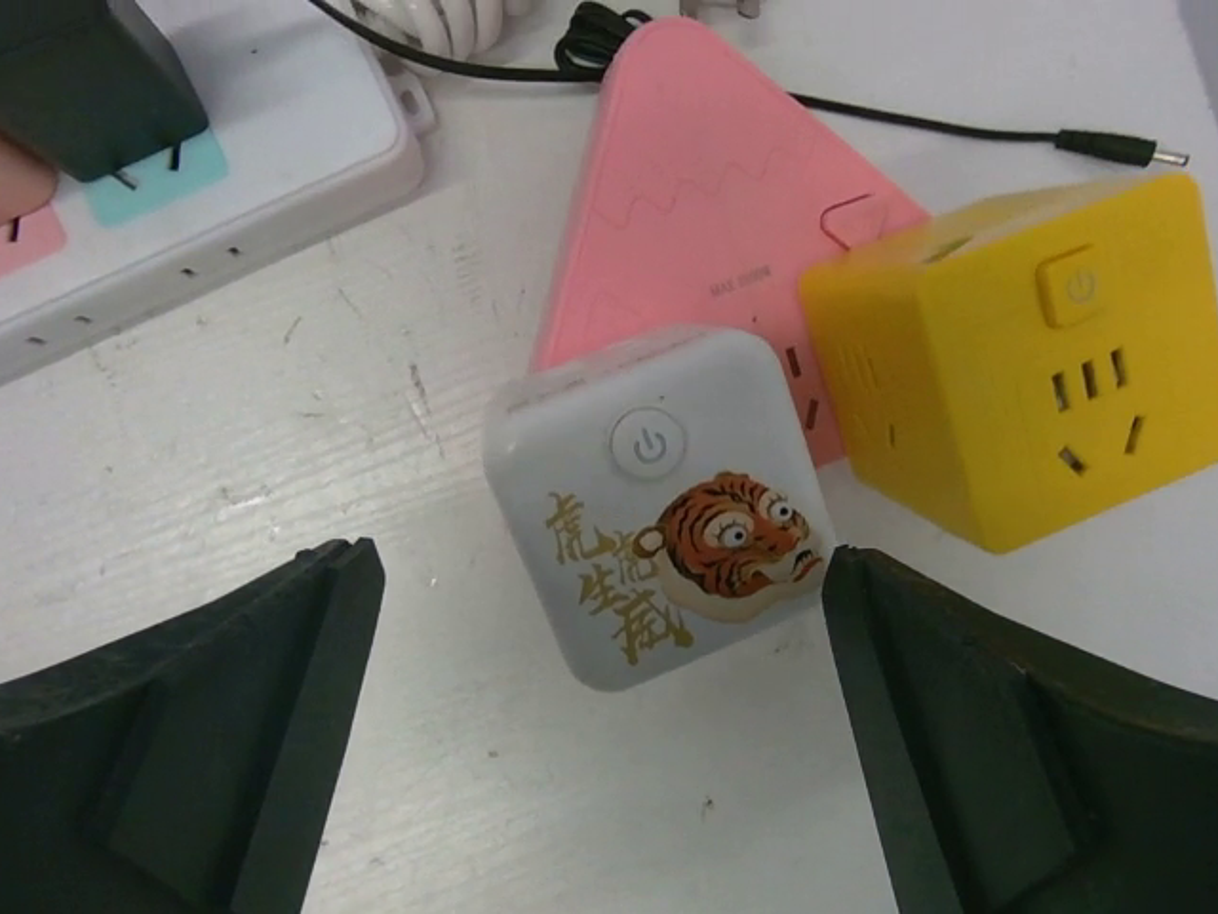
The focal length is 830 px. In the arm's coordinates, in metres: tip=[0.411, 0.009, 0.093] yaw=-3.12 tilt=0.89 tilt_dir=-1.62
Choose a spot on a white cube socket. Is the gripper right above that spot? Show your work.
White cube socket: at (648, 465)
Where the gripper would land: (599, 557)
Offset right in the picture ≈ 0.008 m
Offset up in the picture ≈ 0.017 m
Picture right, in the arm's axes = (cos(yaw), sin(yaw)) = (cos(-3.12), sin(-3.12)) = (-1.000, -0.022)
Picture up, in the arm's axes = (-sin(yaw), cos(yaw)) = (0.022, -1.000)
Move = offset right × picture right + offset up × picture up = 0.008 × (-1.000, -0.022) + 0.017 × (0.022, -1.000) = (-0.008, -0.017) m
New position = tip + move = (0.411, 0.009) + (-0.008, -0.017) = (0.403, -0.008) m
Length of the move = √((-0.008)² + (-0.017)²) = 0.019 m
Lined up (within 0.02 m)? 0.019 < 0.02, so yes
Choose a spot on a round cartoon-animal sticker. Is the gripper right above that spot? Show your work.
Round cartoon-animal sticker: at (731, 543)
Where the gripper would land: (599, 557)
Offset right in the picture ≈ 0.024 m
Offset up in the picture ≈ 0.002 m
Picture right, in the arm's axes = (cos(yaw), sin(yaw)) = (cos(-3.12), sin(-3.12)) = (-1.000, -0.022)
Picture up, in the arm's axes = (-sin(yaw), cos(yaw)) = (0.022, -1.000)
Move = offset right × picture right + offset up × picture up = 0.024 × (-1.000, -0.022) + 0.002 × (0.022, -1.000) = (-0.024, -0.003) m
New position = tip + move = (0.411, 0.009) + (-0.024, -0.003) = (0.387, 0.006) m
Length of the move = √((-0.024)² + (-0.003)²) = 0.024 m
Lined up (within 0.02 m)? 0.024 ≥ 0.02, so no
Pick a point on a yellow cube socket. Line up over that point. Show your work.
Yellow cube socket: at (1017, 324)
Where the gripper would land: (599, 557)
Offset right in the picture ≈ 0.077 m
Offset up in the picture ≈ 0.042 m
Picture right, in the arm's axes = (cos(yaw), sin(yaw)) = (cos(-3.12), sin(-3.12)) = (-1.000, -0.022)
Picture up, in the arm's axes = (-sin(yaw), cos(yaw)) = (0.022, -1.000)
Move = offset right × picture right + offset up × picture up = 0.077 × (-1.000, -0.022) + 0.042 × (0.022, -1.000) = (-0.076, -0.044) m
New position = tip + move = (0.411, 0.009) + (-0.076, -0.044) = (0.335, -0.035) m
Length of the move = √((-0.076)² + (-0.044)²) = 0.088 m
Lined up before moving (within 0.02 m)? 0.088 ≥ 0.02, so no
